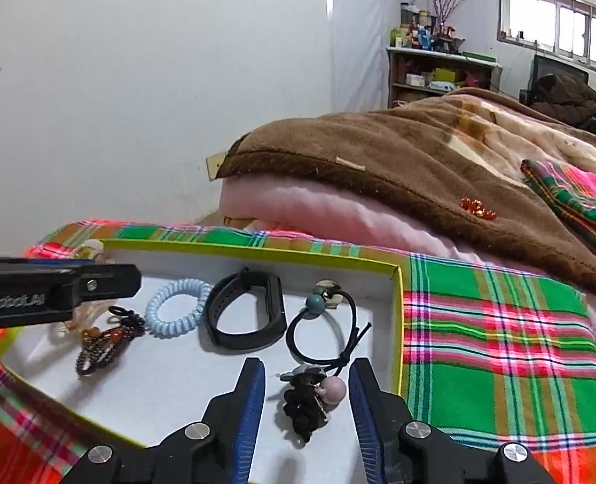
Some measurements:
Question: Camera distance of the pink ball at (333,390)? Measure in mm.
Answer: 156

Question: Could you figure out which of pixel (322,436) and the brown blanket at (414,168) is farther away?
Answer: brown blanket at (414,168)

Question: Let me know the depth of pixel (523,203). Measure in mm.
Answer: 418

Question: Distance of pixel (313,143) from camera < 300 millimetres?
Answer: no

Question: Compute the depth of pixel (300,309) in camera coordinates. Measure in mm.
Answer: 225

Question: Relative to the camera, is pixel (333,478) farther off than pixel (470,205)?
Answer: no

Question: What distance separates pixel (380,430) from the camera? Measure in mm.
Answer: 73

